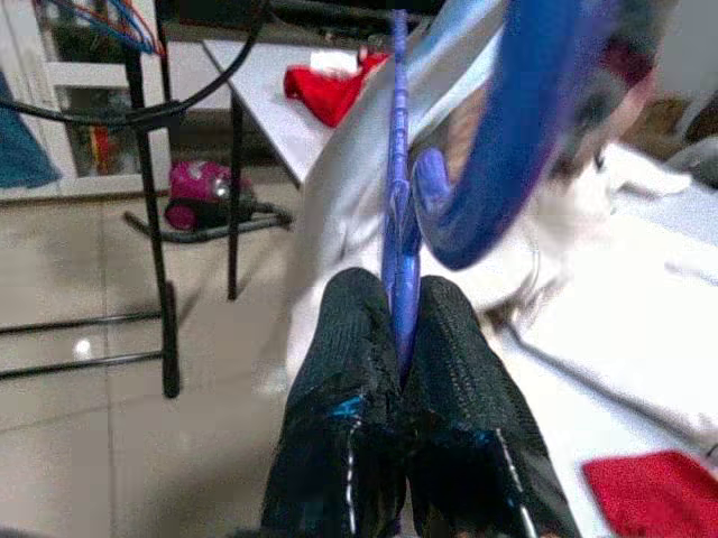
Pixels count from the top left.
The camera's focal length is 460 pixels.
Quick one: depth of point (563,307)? Estimated at 33.4cm.
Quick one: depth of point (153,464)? Estimated at 87.6cm.
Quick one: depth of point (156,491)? Estimated at 84.3cm.
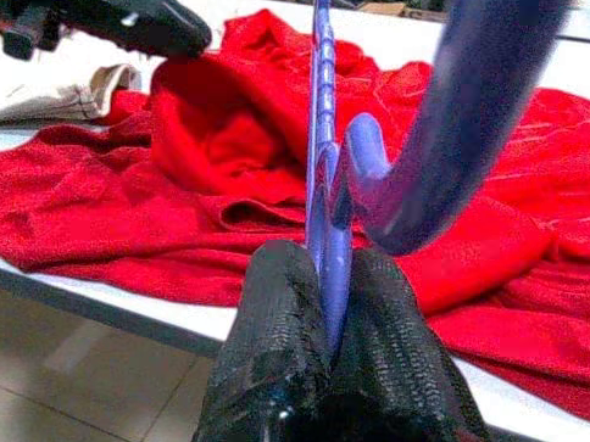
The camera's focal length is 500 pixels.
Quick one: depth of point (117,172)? Estimated at 28.6cm.
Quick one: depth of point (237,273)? Estimated at 21.9cm.
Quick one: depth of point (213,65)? Estimated at 27.2cm.
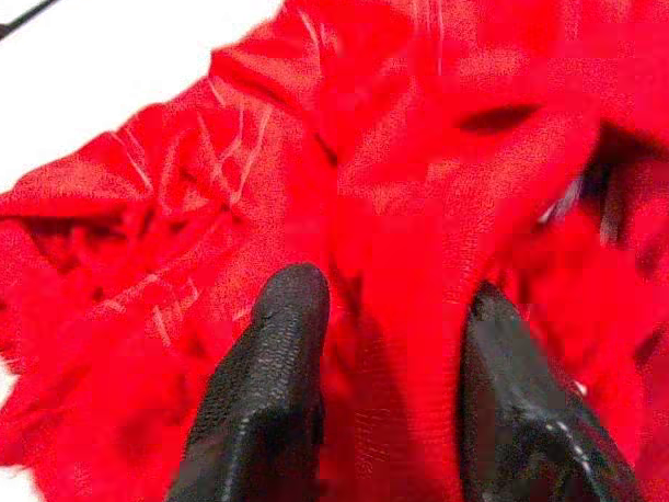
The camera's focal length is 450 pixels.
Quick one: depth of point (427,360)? Estimated at 7.2cm.
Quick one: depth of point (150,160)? Estimated at 17.7cm.
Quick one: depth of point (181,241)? Estimated at 15.8cm.
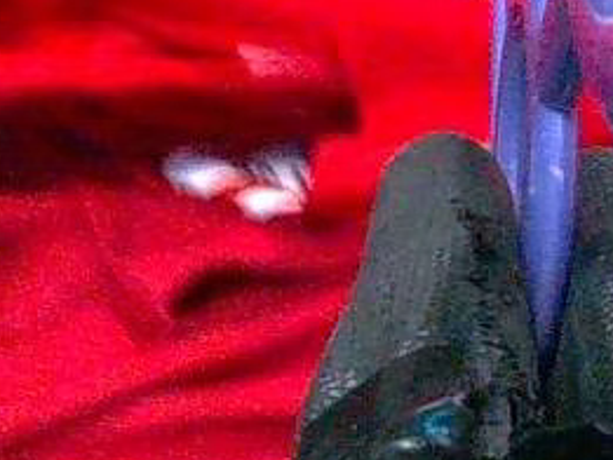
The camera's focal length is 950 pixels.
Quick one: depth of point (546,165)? Estimated at 7.8cm.
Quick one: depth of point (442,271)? Estimated at 6.7cm.
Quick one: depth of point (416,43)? Estimated at 26.3cm.
